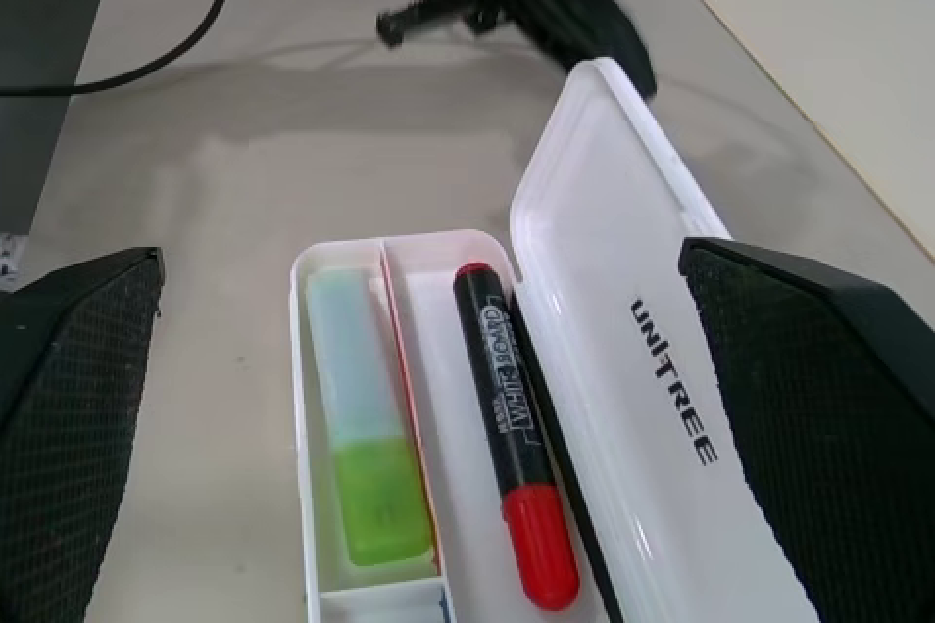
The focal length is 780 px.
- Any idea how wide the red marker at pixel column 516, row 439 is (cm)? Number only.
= 1.7
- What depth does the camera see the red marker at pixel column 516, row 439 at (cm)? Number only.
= 25.2
